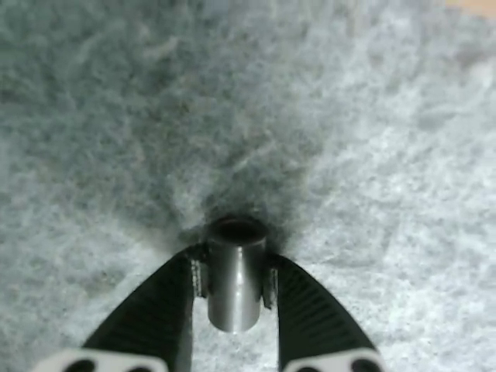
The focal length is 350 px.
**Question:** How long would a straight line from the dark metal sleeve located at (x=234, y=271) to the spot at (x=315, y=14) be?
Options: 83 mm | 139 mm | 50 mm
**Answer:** 83 mm

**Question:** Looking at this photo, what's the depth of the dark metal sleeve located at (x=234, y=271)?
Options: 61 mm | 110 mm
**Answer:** 110 mm

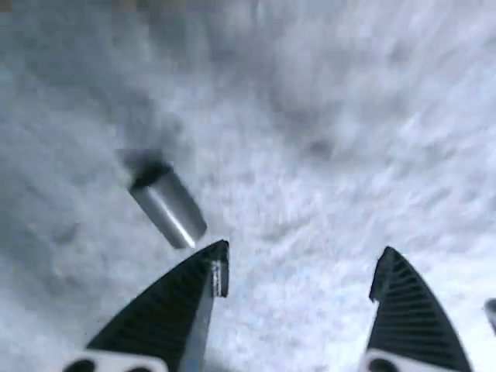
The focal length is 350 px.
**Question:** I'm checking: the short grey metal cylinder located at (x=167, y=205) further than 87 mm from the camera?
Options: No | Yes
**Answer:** Yes

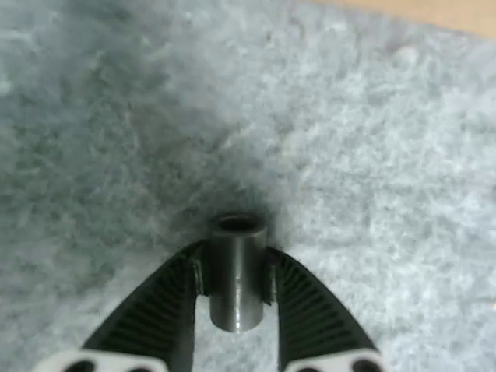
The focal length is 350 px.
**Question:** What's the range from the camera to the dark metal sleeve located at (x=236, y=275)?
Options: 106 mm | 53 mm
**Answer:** 106 mm

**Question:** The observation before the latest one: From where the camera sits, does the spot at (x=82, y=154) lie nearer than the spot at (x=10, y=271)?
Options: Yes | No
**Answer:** Yes

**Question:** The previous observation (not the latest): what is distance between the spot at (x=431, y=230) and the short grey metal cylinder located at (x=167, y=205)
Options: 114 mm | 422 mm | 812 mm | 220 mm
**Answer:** 114 mm

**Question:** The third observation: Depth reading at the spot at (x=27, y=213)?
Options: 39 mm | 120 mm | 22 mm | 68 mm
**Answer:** 120 mm

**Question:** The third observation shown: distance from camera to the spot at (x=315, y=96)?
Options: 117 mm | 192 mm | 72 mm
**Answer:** 117 mm

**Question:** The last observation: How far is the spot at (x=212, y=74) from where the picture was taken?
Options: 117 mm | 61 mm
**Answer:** 117 mm

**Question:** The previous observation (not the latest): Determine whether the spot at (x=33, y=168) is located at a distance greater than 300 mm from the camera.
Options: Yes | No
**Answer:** No

